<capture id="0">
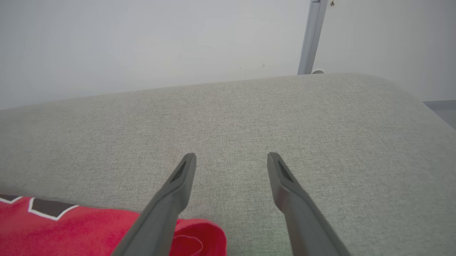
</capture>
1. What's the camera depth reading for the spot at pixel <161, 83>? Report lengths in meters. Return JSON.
{"answer_m": 0.530}
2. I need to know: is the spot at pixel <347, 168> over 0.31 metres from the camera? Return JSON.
{"answer": false}
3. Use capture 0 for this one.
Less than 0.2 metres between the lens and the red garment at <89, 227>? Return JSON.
{"answer": true}
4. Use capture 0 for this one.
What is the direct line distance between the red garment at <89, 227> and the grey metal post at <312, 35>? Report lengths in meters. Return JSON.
{"answer_m": 0.577}
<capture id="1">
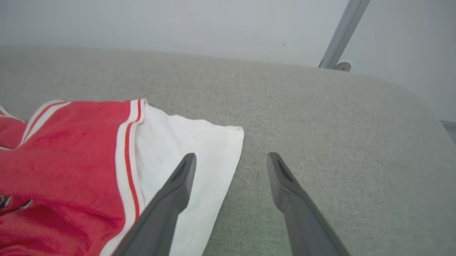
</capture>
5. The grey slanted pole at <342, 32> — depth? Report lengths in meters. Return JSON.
{"answer_m": 0.399}
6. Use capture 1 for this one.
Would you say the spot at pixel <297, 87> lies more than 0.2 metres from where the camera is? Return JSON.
{"answer": true}
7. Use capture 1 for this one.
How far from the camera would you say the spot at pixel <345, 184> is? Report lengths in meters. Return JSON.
{"answer_m": 0.176}
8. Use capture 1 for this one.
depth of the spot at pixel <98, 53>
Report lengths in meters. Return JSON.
{"answer_m": 0.305}
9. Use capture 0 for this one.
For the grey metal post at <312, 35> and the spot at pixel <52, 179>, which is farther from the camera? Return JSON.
{"answer": "grey metal post at <312, 35>"}
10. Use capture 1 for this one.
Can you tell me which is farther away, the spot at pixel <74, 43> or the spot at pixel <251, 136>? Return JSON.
{"answer": "spot at pixel <74, 43>"}
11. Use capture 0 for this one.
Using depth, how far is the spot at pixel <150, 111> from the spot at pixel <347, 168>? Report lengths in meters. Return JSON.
{"answer_m": 0.281}
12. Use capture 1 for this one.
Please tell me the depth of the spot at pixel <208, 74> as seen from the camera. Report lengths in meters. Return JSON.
{"answer_m": 0.273}
